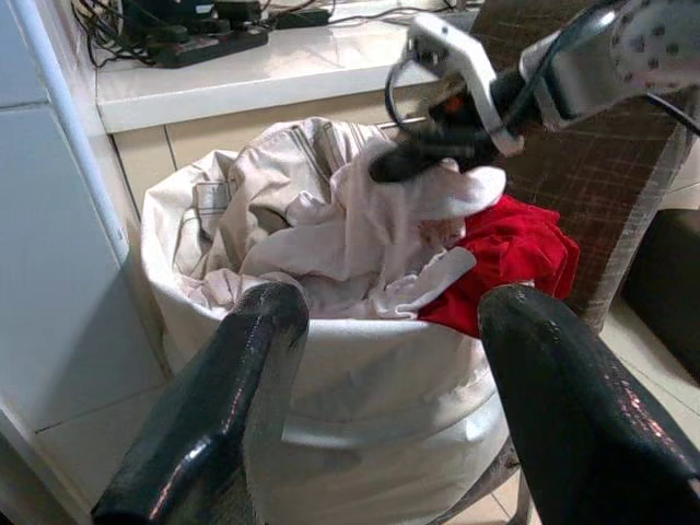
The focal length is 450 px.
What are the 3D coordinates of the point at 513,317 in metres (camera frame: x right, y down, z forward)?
(0.031, 0.011, 0.087)

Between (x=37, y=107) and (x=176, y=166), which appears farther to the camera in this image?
(x=176, y=166)

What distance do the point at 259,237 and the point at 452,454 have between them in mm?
278

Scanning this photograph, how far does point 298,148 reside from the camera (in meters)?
0.493

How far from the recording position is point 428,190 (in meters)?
0.368

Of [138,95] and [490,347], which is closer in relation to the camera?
[490,347]

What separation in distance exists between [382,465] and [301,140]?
341mm

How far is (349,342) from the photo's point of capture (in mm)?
307

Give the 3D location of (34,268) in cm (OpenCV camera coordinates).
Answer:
(-24.5, 0.4, 34.2)

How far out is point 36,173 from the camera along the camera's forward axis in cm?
30.9

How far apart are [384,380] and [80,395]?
0.993 ft

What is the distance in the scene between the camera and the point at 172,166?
0.611m

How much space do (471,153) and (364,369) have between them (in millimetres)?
176

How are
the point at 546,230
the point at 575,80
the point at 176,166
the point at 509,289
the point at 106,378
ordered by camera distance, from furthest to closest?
the point at 176,166, the point at 106,378, the point at 546,230, the point at 575,80, the point at 509,289

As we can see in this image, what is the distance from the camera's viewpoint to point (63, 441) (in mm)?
445

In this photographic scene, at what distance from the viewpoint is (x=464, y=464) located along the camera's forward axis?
1.400 ft

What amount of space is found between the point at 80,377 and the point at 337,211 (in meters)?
0.291

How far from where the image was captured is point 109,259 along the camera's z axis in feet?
1.211

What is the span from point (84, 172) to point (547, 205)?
19.05 inches

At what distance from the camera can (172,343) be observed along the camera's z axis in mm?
399

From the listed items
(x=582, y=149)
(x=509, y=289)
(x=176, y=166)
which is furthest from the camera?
(x=176, y=166)

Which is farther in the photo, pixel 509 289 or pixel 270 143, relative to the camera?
pixel 270 143

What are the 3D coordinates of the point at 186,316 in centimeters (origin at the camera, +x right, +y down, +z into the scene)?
(-12.0, 3.9, 32.0)
